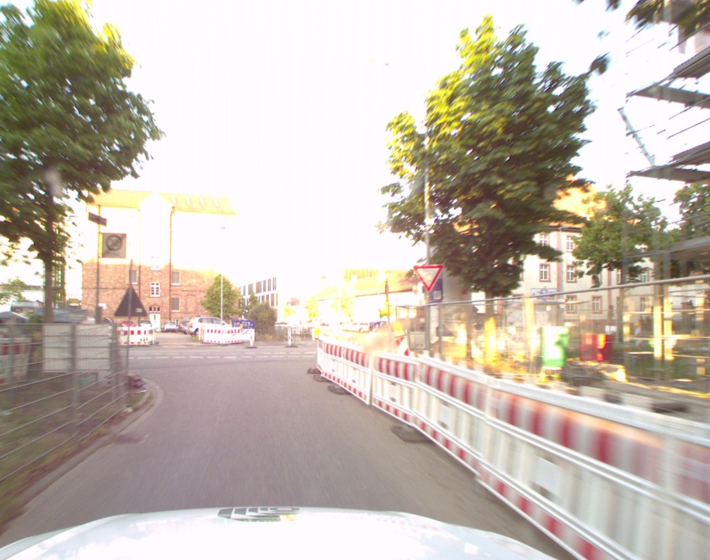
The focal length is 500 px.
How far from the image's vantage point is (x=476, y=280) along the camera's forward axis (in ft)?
48.1

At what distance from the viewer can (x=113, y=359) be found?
312 inches

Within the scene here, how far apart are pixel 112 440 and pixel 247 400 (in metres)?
3.75

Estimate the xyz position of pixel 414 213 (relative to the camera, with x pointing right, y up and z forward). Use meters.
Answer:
(1.50, 1.81, 14.91)

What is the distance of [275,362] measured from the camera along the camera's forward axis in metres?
18.3

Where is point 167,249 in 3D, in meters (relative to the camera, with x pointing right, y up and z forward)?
(-26.81, 4.41, 67.80)

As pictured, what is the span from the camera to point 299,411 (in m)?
8.80

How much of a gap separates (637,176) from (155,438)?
13.2m

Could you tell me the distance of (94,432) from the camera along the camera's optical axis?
20.9 ft

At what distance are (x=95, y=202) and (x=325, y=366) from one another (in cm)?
688

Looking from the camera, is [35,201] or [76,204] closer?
[35,201]

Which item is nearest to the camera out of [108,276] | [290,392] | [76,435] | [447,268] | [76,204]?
[76,435]

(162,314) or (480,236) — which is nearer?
(480,236)

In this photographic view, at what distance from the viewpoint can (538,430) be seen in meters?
4.05

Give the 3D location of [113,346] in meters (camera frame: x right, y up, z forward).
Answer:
(-4.21, -1.13, 8.01)

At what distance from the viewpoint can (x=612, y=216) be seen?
1860 inches

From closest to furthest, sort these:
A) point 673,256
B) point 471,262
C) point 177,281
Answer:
point 673,256 < point 471,262 < point 177,281

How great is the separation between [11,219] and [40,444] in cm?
468

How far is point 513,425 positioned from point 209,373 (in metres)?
11.7

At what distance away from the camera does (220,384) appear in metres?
12.3

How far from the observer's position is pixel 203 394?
10.6 m

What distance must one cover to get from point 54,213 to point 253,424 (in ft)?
19.5

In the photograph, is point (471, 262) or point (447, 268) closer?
point (447, 268)
